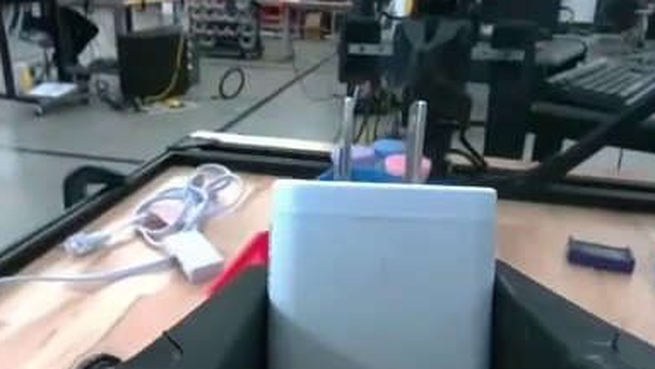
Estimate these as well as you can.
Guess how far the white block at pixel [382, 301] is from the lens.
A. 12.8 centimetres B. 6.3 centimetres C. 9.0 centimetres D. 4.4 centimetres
C.
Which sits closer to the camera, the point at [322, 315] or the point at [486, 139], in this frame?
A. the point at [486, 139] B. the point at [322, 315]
B.
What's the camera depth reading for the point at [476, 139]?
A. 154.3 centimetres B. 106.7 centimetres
B.
